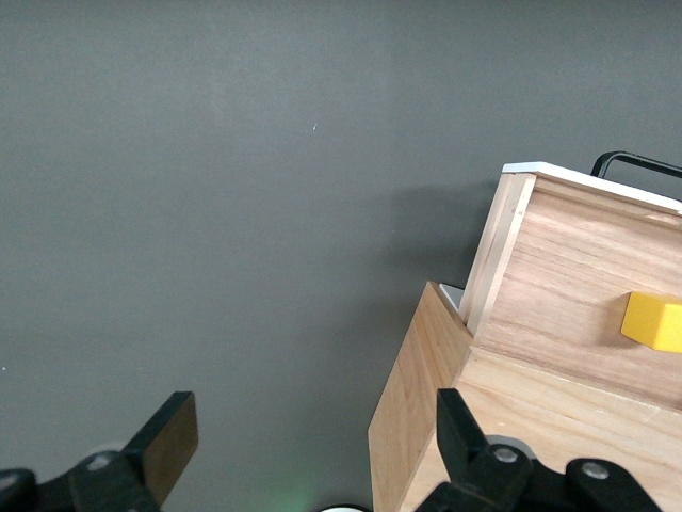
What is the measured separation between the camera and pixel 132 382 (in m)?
0.618

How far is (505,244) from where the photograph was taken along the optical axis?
389 millimetres

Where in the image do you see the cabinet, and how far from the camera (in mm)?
[426,417], 418 mm

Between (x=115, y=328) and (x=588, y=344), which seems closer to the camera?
(x=588, y=344)

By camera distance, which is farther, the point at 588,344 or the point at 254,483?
the point at 254,483

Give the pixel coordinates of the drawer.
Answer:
(575, 289)

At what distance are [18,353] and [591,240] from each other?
0.785 meters

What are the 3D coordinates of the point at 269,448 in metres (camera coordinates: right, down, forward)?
(-0.118, 0.295, 0.646)

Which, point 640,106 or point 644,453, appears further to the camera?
point 640,106

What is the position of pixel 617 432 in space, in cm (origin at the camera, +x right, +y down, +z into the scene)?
(25.8, 16.2, 38.6)

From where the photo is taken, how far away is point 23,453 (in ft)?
2.144

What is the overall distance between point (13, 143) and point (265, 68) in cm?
34.2

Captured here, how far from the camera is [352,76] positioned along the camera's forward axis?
0.505 m

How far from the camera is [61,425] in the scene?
2.097ft

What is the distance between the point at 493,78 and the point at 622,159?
7.33 inches

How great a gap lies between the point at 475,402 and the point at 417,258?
228 millimetres

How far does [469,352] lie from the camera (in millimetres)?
371

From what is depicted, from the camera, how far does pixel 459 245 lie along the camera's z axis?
1.832 ft

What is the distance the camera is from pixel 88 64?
0.503 m
